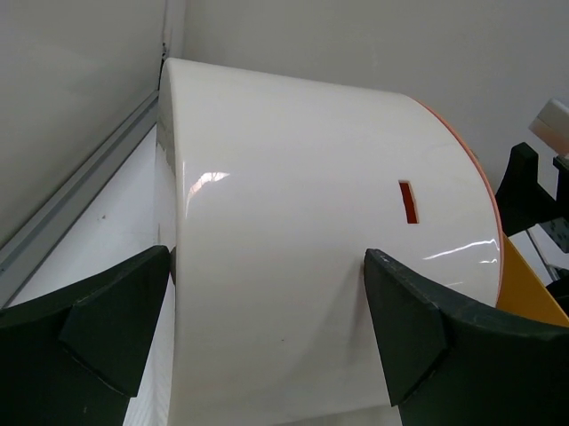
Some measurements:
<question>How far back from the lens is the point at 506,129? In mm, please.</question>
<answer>673 mm</answer>
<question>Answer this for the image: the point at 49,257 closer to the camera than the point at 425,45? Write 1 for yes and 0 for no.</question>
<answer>1</answer>
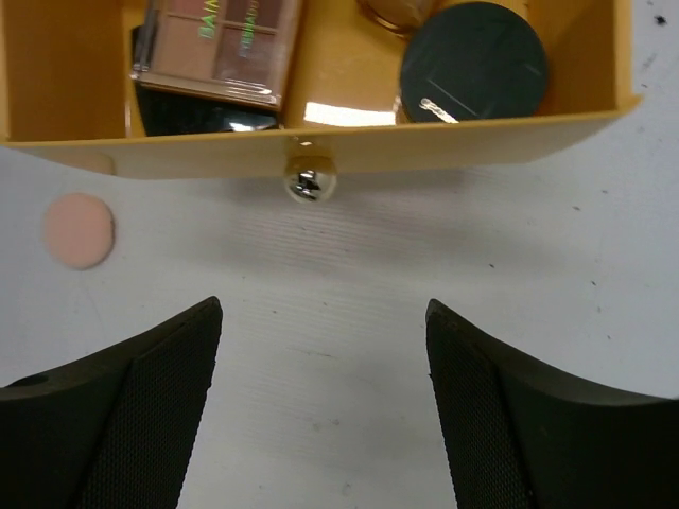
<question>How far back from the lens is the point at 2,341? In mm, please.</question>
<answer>342 mm</answer>
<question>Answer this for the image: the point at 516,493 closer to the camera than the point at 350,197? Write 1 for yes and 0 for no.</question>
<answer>1</answer>
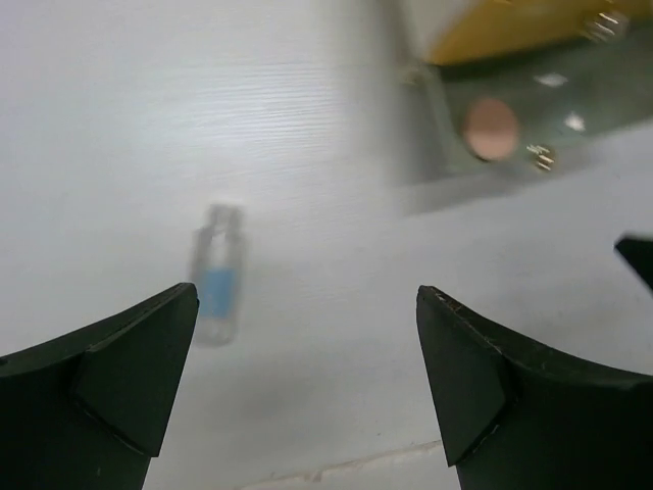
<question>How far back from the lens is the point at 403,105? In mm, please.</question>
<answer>388 mm</answer>
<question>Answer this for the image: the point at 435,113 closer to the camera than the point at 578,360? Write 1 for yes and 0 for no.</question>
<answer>0</answer>
